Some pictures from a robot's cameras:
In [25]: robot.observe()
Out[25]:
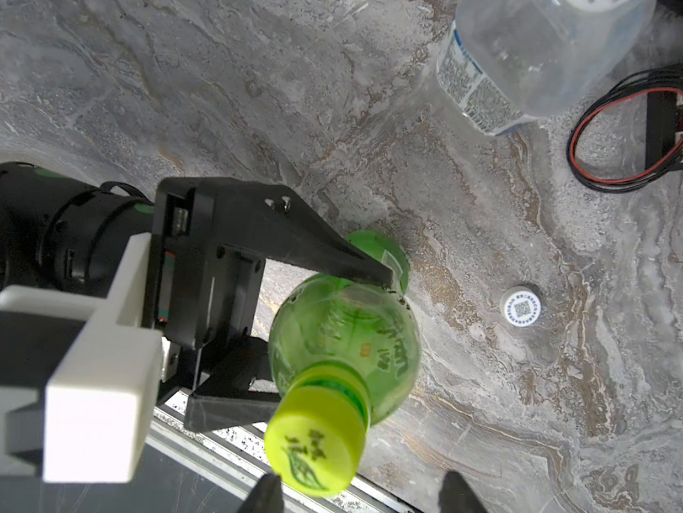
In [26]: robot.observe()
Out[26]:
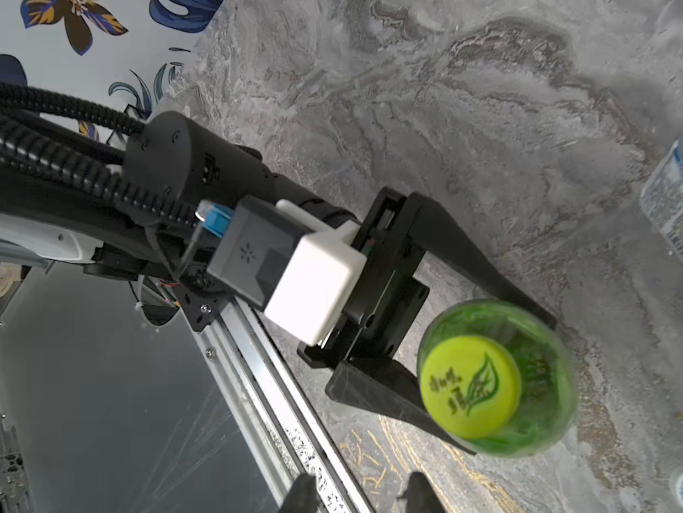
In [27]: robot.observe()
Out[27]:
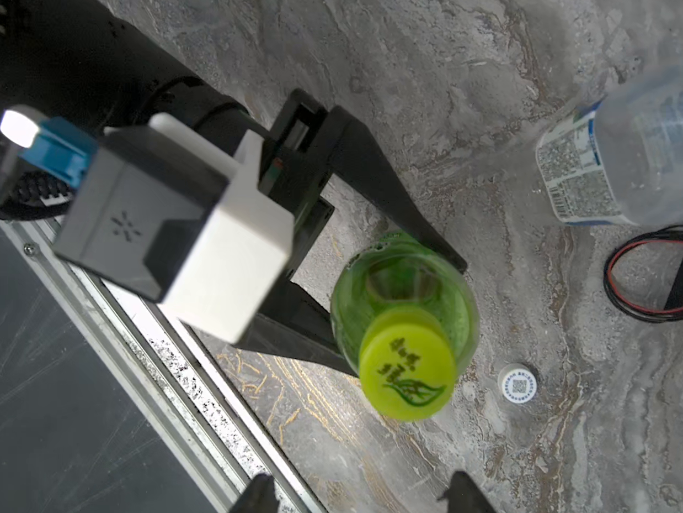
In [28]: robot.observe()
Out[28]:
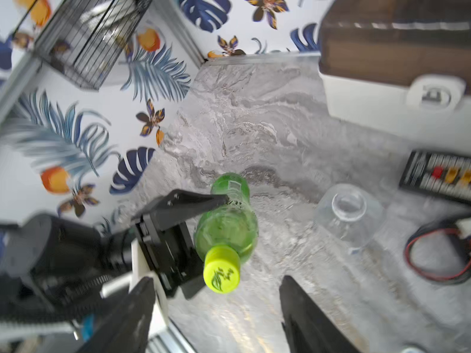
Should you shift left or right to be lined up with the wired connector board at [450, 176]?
Right
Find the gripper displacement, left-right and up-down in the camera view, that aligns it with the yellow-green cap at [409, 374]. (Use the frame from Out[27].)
1.3 cm to the right / 1.4 cm up
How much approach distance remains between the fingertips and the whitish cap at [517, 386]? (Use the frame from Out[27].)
18.9 cm
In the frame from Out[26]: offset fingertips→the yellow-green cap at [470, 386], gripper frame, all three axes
3.2 cm to the right / 1.2 cm up / 2.5 cm forward
